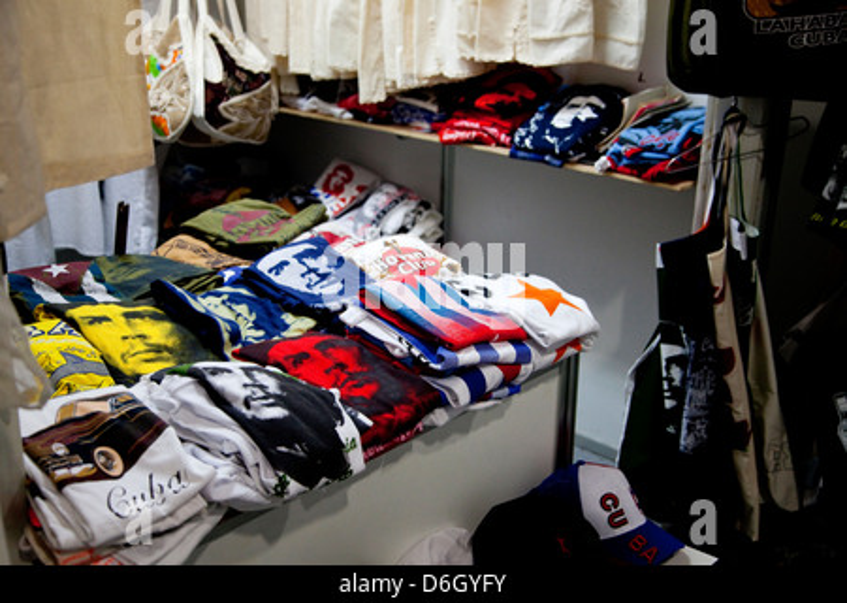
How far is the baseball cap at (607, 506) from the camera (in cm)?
139.5
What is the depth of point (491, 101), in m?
2.188
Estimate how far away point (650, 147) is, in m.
1.832
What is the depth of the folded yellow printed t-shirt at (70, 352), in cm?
123.7
